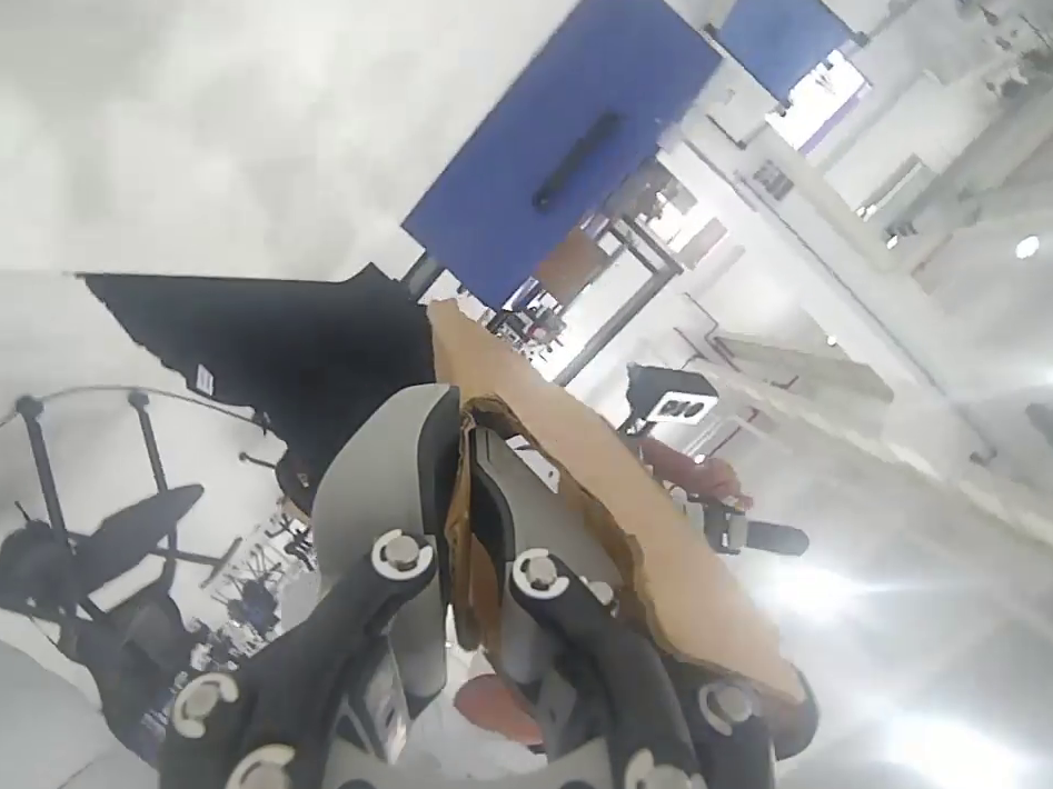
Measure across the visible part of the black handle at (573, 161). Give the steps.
Physical span ~ 14.1 cm
Edge pixels: (534, 207), (616, 112)
Span in pixels = sqrt((616 - 534)**2 + (207 - 112)**2) = 125 px
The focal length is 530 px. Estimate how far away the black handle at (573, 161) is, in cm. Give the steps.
Distance = focal length * physical span / span in pixels = 530 * 14.1 / 125 = 59.8 cm
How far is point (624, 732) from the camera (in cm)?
6.5
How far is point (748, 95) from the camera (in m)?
4.766
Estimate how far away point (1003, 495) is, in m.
4.106
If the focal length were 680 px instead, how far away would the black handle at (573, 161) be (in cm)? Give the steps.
Distance = focal length * physical span / span in pixels = 680 * 14.1 / 125 = 76.7 cm
